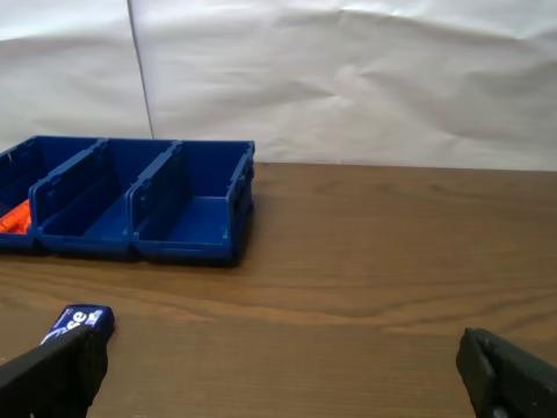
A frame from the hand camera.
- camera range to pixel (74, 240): 15.1in.
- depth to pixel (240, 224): 16.2in.
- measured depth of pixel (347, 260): 15.7in.
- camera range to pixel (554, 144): 22.8in.
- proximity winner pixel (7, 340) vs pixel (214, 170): Pixel (7, 340).
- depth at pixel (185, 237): 17.1in.
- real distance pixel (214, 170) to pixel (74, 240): 7.3in.
